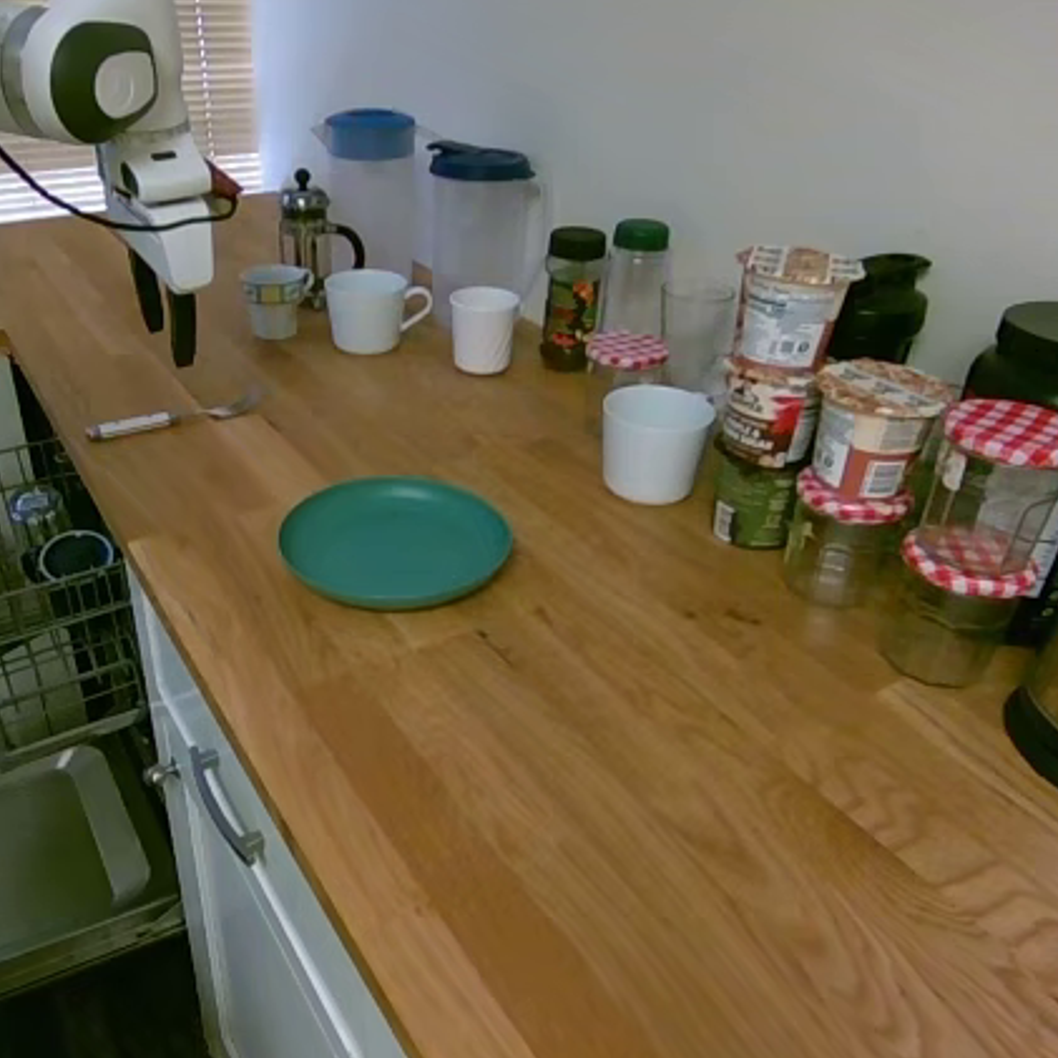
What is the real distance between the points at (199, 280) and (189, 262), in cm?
1.8
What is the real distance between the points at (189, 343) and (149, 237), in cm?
10.6
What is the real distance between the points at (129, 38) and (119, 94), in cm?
4.1
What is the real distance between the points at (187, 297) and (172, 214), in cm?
9.4
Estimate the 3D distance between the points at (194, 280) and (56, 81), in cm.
19.2
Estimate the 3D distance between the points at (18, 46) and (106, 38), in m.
0.06
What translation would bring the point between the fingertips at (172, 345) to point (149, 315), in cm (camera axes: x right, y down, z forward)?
-2.6, -3.4, 1.2
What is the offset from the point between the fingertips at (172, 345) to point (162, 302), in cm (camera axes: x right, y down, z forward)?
-1.3, -4.6, 1.1
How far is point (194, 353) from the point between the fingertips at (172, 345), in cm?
5.2
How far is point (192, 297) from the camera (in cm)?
90.7
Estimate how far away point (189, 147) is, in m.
0.84
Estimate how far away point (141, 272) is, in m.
0.97
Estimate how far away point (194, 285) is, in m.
0.86
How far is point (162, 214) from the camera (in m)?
0.82
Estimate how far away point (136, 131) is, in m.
0.82
